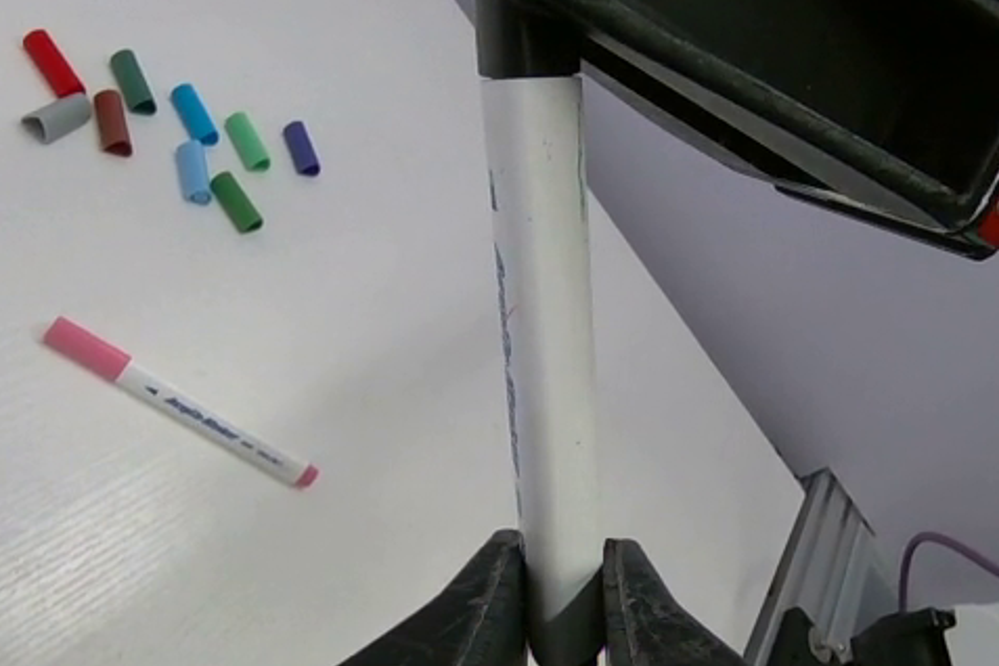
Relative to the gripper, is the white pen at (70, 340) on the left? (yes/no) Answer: Yes
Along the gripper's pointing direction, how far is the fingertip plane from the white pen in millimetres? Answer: Roughly 162 mm
